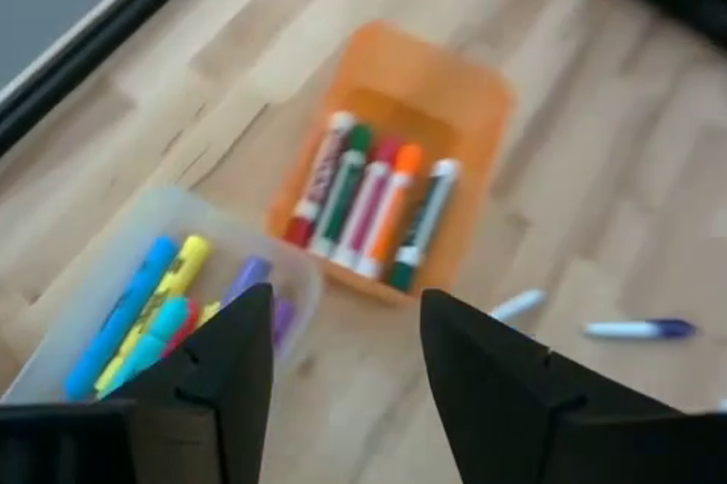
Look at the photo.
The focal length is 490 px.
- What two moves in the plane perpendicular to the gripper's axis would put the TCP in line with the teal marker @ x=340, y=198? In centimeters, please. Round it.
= right by 1, down by 5
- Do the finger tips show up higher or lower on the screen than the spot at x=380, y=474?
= higher
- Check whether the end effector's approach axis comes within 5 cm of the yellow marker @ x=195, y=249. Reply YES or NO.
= NO
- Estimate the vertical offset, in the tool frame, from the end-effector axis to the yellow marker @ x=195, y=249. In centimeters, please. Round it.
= down by 8
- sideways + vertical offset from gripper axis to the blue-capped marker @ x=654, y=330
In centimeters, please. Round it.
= right by 25, down by 15
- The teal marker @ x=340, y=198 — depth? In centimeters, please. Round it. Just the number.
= 37
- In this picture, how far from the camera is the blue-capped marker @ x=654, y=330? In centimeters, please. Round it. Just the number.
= 37
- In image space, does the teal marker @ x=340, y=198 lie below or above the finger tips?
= above
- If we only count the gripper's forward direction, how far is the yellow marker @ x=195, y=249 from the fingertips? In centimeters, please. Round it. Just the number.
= 22
